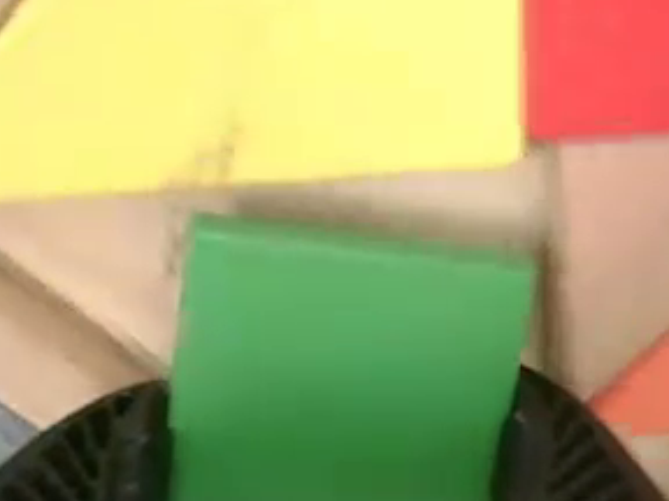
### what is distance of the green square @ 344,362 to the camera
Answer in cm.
11.0 cm

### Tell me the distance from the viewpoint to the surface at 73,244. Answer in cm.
12.0 cm

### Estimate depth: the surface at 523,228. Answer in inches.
4.7 in

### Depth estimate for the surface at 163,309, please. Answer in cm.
12.4 cm

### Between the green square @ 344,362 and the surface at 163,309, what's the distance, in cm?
2.6 cm

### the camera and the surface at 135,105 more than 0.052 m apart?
yes

